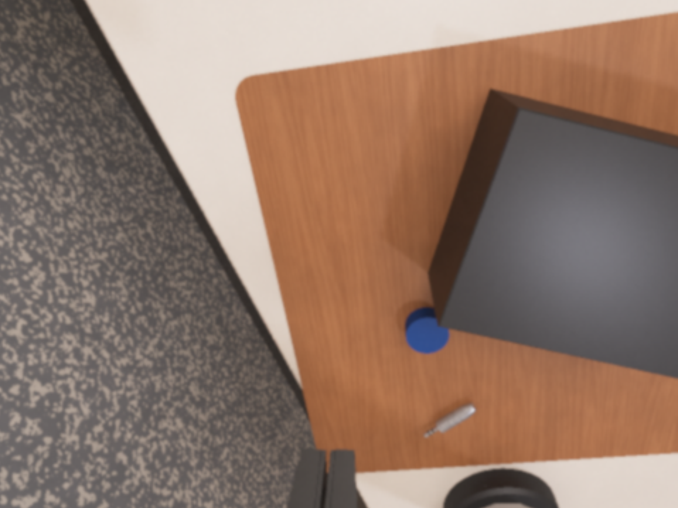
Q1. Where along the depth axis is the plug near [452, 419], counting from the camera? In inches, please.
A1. 13.7 in.

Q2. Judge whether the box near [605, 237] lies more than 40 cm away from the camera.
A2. No.

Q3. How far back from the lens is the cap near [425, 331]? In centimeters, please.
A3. 31.5 cm.

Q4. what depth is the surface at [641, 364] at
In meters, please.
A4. 0.257 m.

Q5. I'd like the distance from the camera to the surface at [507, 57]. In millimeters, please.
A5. 258 mm.

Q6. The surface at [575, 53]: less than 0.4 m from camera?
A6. Yes.

